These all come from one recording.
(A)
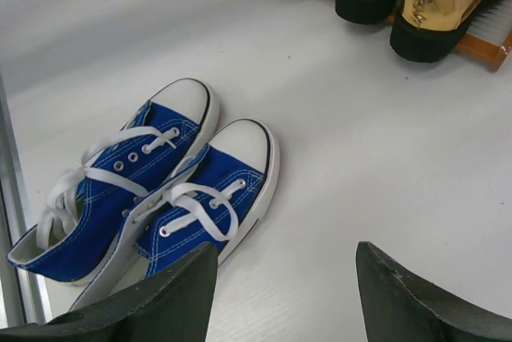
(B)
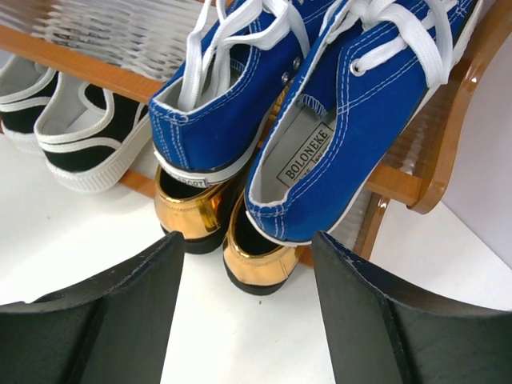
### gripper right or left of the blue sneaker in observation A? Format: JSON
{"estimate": "right"}

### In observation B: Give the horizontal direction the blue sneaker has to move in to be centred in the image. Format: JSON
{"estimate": "left"}

